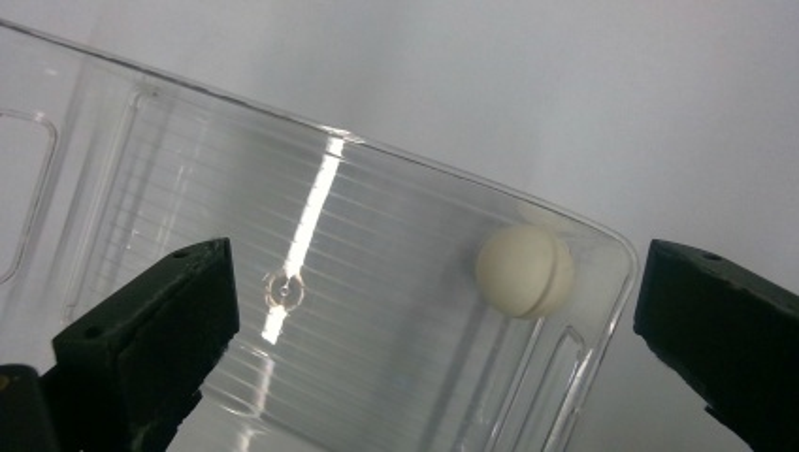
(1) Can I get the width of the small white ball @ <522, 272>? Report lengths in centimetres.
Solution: About 4.0 centimetres across.
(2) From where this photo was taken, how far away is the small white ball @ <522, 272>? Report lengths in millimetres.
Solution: 163 millimetres from the camera.
